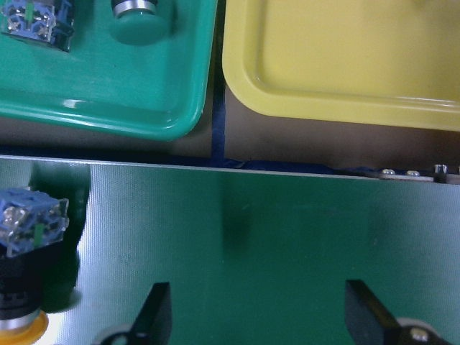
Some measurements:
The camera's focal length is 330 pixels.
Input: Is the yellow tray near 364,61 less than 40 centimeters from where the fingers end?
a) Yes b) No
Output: a) Yes
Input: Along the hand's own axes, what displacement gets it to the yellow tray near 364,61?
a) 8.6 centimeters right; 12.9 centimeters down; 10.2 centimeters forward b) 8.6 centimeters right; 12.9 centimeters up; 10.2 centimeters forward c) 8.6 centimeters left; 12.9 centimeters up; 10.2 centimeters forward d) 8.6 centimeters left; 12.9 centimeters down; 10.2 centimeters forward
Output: b) 8.6 centimeters right; 12.9 centimeters up; 10.2 centimeters forward
